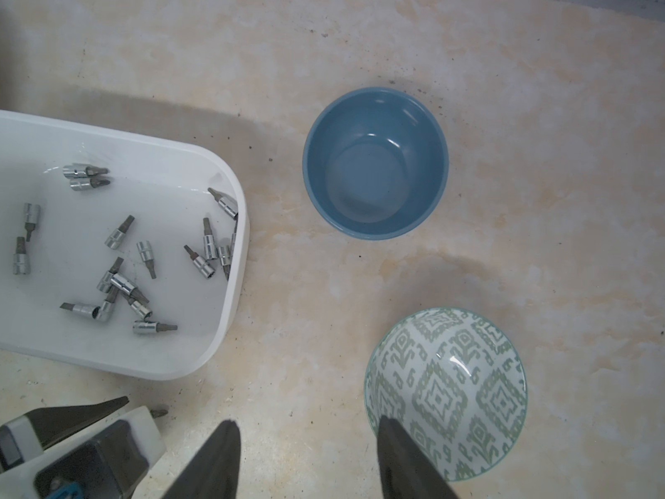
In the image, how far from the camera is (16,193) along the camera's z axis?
23.7 centimetres

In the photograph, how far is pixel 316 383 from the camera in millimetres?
256

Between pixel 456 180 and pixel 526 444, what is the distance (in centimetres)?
23.4

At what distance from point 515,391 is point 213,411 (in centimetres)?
25.2

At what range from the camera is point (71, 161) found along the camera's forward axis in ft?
0.822

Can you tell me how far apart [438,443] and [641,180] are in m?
0.296

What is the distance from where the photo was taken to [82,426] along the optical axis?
0.190m

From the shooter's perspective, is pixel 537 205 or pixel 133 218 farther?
pixel 537 205

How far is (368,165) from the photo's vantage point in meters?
0.265

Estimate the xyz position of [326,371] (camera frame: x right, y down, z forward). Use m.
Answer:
(-0.006, 0.107, 0.257)

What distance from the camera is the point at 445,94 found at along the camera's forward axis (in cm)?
28.6

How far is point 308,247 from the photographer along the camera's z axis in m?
0.266

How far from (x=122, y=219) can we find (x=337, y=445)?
28.6 cm

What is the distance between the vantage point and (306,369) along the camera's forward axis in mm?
256

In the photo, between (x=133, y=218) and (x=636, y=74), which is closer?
(x=133, y=218)

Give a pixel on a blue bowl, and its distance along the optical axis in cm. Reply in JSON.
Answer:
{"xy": [375, 164], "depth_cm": 26.6}

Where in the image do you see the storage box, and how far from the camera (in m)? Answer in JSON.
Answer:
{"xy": [233, 302], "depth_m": 0.204}

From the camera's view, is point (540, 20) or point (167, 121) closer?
point (167, 121)

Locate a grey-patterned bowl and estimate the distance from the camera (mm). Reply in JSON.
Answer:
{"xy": [447, 389], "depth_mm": 250}

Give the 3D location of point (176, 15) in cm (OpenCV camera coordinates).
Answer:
(-15.9, -21.9, 27.7)
